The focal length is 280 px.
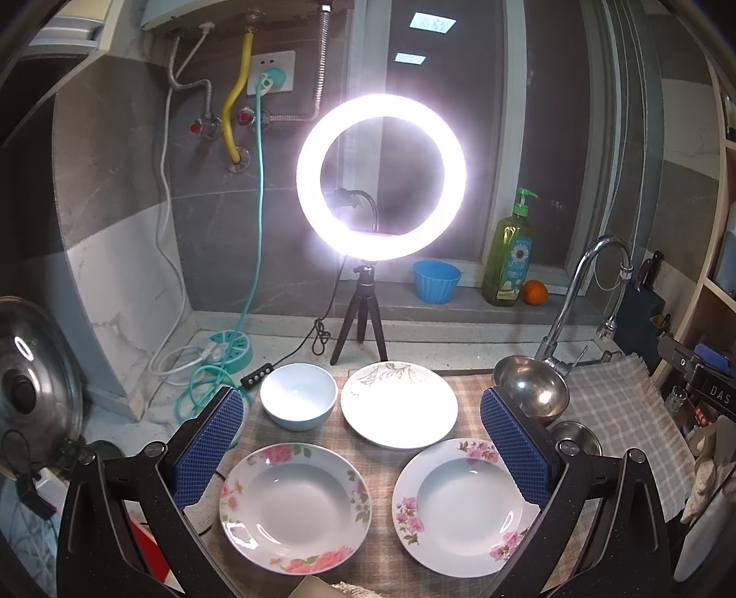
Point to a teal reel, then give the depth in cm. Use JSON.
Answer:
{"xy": [235, 352], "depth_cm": 52.1}

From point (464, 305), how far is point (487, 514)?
463 mm

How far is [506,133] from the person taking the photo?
1.684 feet

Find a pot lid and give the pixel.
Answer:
[32, 382]

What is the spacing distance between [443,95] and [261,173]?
458 millimetres

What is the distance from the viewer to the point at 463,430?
390 millimetres

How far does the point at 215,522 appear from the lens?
23.3 centimetres

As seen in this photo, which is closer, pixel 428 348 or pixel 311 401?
pixel 311 401

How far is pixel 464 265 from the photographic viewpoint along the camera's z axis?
692 millimetres

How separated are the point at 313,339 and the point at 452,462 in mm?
398

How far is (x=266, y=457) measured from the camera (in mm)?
309

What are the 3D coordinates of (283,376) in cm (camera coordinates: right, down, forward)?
(-12.1, 10.8, 40.7)

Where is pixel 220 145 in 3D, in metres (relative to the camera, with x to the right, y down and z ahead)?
(-0.269, -0.302, 0.421)

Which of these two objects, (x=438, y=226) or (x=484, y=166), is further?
(x=484, y=166)

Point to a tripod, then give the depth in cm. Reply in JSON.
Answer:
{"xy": [365, 290], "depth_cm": 48.3}

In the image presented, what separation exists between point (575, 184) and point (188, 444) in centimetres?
95.4

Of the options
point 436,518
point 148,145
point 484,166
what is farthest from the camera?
point 484,166

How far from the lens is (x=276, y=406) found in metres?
0.370

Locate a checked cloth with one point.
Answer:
(612,405)

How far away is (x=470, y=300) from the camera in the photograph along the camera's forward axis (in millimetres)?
650

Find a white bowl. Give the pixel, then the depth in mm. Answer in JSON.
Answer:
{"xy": [299, 396], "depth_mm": 408}

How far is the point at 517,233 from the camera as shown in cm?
53.4
